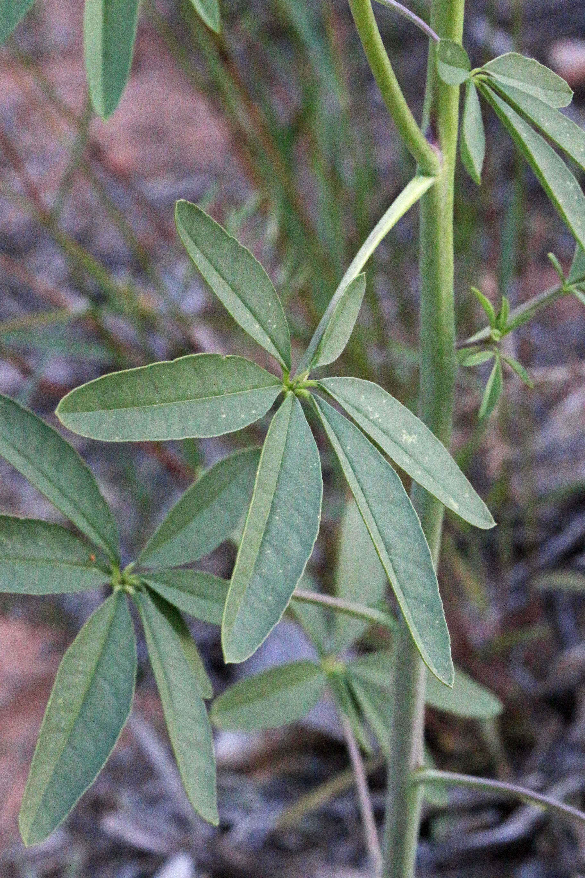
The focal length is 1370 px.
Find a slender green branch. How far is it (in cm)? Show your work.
Pixel: (365, 255)
Opposite edges: (293, 379), (419, 174)
Size in the image = sqrt((419 - 293)^2 + (379 - 174)^2) = 241 px
Physical size: about 4.1 cm
Distance = focal length * physical size / size in the image = 1370 * 4.1 / 241 = 23.3 cm
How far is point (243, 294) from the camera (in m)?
0.23
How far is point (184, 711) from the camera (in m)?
0.25
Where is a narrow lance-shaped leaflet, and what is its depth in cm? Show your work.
Pixel: (394, 536)
Opposite edges: (317, 397), (452, 681)
Size in the image = sqrt((452 - 317)^2 + (681 - 397)^2) = 314 px
Physical size: about 5.0 cm
Distance = focal length * physical size / size in the image = 1370 * 5.0 / 314 = 21.8 cm
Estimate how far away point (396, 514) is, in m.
0.22
